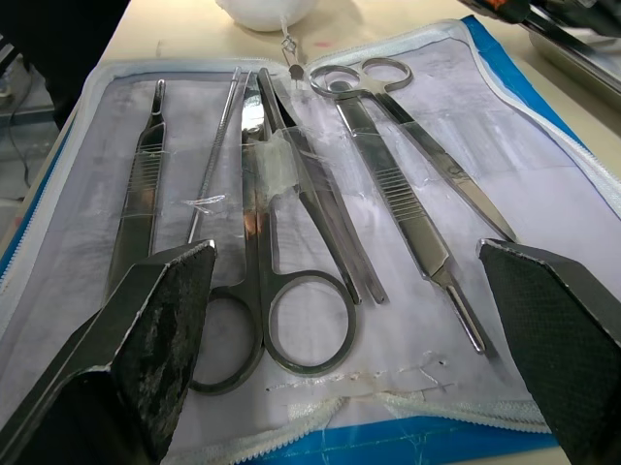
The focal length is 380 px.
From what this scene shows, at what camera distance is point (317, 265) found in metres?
0.106

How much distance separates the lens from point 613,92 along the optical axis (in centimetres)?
14.4

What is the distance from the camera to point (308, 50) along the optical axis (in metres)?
0.186

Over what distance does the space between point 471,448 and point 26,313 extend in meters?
0.106

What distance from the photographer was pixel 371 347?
0.091 meters

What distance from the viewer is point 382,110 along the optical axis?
0.148 m

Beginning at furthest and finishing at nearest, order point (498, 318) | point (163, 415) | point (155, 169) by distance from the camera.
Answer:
1. point (155, 169)
2. point (498, 318)
3. point (163, 415)

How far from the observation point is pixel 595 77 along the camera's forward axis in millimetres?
149

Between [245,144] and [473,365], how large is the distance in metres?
0.099

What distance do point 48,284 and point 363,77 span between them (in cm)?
13.7

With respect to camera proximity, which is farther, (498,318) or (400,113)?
(400,113)

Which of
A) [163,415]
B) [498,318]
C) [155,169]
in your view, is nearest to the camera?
[163,415]

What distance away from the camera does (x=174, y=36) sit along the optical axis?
8.24 inches

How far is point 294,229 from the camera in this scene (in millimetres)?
112

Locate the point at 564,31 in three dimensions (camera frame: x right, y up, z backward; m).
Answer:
(0.114, 0.089, -0.169)

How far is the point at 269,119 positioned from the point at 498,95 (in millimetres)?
91

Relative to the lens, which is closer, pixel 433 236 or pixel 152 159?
pixel 433 236

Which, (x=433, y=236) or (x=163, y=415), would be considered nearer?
(x=163, y=415)

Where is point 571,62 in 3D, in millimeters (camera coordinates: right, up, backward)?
(112, 72, -160)

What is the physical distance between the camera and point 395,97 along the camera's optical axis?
0.155 m

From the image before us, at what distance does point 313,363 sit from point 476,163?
8.5 cm

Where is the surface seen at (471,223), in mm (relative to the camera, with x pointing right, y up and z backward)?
(47, 2, -111)

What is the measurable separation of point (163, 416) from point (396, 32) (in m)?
0.206
